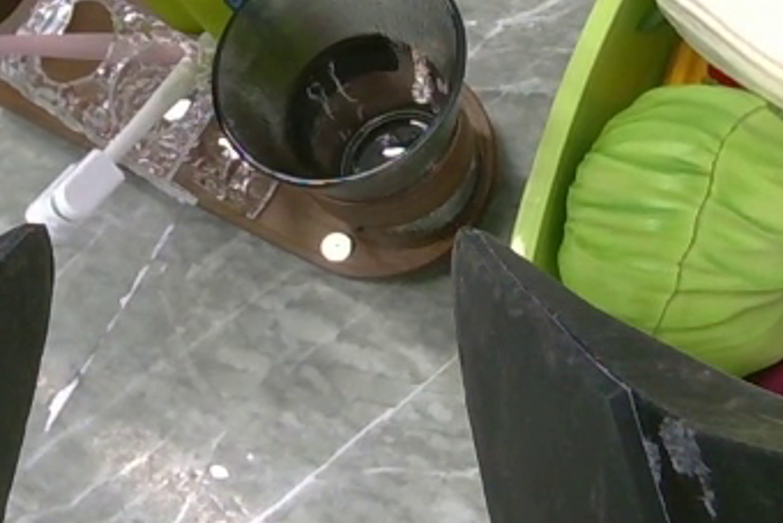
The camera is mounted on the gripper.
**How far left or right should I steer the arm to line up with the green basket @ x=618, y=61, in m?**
Right 0.128 metres

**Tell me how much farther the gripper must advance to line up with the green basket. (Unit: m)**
0.152 metres

